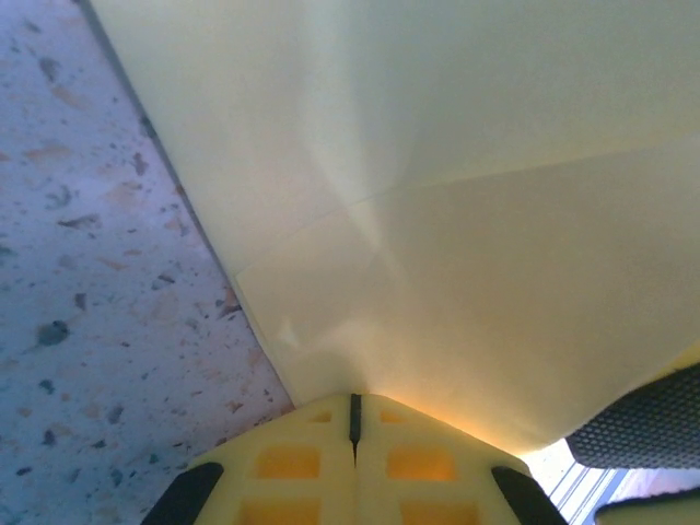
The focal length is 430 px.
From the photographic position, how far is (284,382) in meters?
0.08

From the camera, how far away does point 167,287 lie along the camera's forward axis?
2.51 inches

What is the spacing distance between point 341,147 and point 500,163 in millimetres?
34

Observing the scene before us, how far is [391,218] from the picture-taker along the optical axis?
0.08 m

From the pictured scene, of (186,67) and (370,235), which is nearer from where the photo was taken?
(186,67)

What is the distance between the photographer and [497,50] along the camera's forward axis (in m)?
0.08

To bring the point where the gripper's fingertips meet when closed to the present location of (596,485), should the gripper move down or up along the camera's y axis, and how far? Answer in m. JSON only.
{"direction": "down", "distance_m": 0.085}

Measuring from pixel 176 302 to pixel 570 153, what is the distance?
7.9cm

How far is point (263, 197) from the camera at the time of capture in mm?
68

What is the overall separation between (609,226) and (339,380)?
64 mm

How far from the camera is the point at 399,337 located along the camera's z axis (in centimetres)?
9.2

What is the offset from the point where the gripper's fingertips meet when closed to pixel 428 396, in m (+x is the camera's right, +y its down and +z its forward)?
(0.018, -0.002, 0.010)

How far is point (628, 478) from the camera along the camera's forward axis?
25.7 centimetres

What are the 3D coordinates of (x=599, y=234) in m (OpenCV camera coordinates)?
(0.052, -0.006, 0.087)

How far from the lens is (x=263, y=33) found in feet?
0.20

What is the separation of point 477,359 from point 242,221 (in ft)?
0.21

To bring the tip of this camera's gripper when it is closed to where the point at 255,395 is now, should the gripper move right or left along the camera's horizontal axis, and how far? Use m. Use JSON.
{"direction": "left", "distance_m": 0.019}

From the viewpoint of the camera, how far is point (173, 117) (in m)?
0.06

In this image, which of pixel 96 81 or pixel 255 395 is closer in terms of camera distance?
pixel 96 81

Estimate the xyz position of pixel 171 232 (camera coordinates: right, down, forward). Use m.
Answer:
(-0.026, -0.004, 0.062)

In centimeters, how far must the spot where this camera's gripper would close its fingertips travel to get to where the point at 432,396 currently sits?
2.1

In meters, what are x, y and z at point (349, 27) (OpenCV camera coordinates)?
(0.000, -0.037, 0.067)

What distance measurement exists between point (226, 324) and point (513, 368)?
0.07 meters
